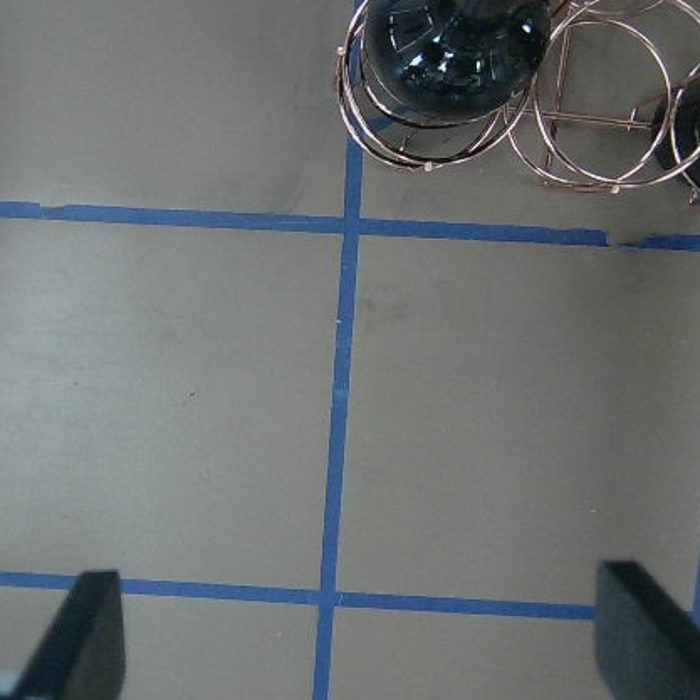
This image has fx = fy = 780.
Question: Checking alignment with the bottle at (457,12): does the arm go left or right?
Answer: Right

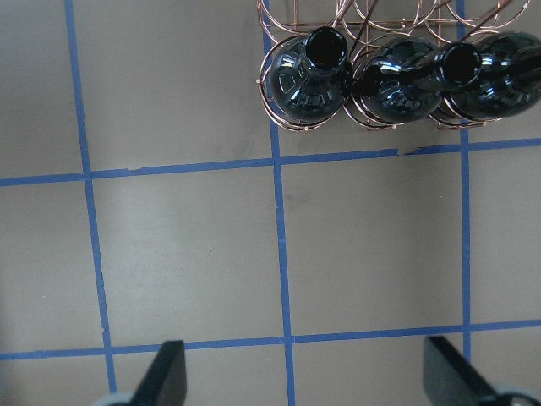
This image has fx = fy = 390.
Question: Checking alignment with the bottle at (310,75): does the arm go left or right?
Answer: Right

